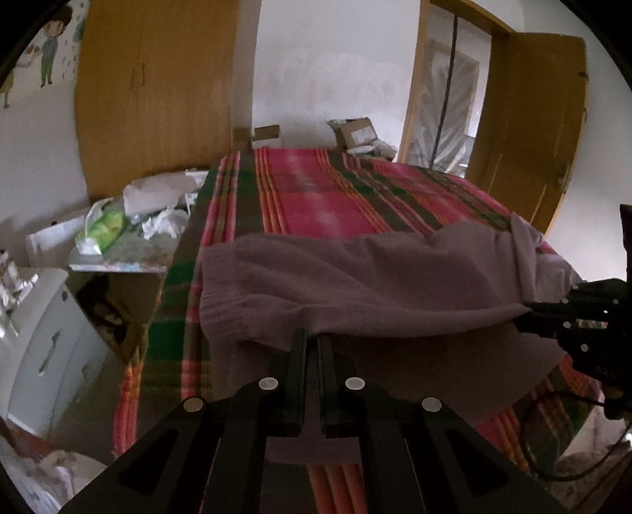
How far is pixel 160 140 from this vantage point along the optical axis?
2.368ft

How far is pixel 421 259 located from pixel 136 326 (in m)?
1.022

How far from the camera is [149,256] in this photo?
1.367 ft

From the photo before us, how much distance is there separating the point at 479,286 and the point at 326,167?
42.0 cm

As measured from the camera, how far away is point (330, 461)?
107 millimetres

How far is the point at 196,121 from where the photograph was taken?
2.335 ft

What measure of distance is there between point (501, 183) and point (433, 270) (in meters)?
1.807

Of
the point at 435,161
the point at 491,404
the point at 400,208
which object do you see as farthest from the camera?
the point at 435,161

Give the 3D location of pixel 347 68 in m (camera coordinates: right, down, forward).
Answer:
(0.189, -1.171, 1.032)

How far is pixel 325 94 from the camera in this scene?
45.11 inches

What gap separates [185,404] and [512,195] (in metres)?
1.903

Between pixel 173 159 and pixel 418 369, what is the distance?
1043 mm

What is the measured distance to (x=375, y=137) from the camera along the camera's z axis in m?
1.193

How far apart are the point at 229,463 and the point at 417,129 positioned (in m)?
2.047

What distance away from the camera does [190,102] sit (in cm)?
65.5

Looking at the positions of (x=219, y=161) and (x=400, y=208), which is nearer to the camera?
(x=400, y=208)

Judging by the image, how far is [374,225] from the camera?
12.79 inches

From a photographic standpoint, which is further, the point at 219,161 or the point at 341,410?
the point at 219,161

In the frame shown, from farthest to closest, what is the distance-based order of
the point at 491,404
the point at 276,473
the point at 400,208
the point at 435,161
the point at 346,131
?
the point at 435,161, the point at 346,131, the point at 400,208, the point at 491,404, the point at 276,473

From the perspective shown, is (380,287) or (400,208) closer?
(380,287)

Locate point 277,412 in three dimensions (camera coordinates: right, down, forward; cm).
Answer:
(-1.2, 4.5, 6.8)

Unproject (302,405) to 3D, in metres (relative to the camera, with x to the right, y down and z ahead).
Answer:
(-0.004, 0.044, 0.071)

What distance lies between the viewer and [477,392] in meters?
0.140
